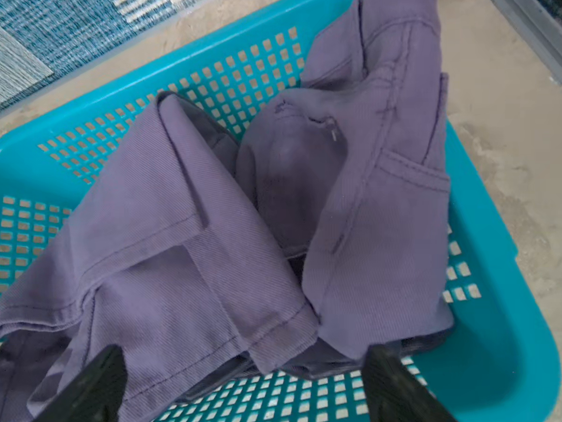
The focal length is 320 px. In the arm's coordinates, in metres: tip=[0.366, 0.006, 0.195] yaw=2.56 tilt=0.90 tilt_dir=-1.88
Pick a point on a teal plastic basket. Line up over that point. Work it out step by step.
Teal plastic basket: pixel (279, 421)
Where the gripper would land: (290, 352)
Offset right in the image ≈ -0.013 m
Offset up in the image ≈ -0.033 m
Image right, in the arm's axes = (cos(yaw), sin(yaw)) = (cos(2.56), sin(2.56)) = (-0.836, 0.549)
Image up, in the arm's axes = (-sin(yaw), cos(yaw)) = (-0.549, -0.836)
Move = offset right × image right + offset up × image up = -0.013 × (-0.836, 0.549) + (-0.033) × (-0.549, -0.836) = (0.029, 0.020) m
Goal = tip + move = (0.366, 0.006) + (0.029, 0.020) = (0.395, 0.026) m
Length of the move = √(0.029² + 0.020²) = 0.035 m
Already lined up (within 0.02 m)? 0.035 ≥ 0.02, so no
